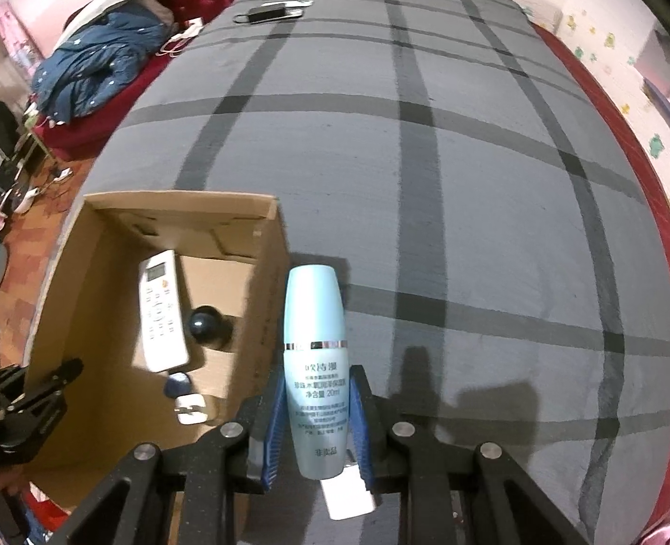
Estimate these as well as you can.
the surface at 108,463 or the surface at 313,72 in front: the surface at 108,463
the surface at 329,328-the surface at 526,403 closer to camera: the surface at 329,328
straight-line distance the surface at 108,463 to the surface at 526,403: 19 in
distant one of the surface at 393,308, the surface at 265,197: the surface at 393,308
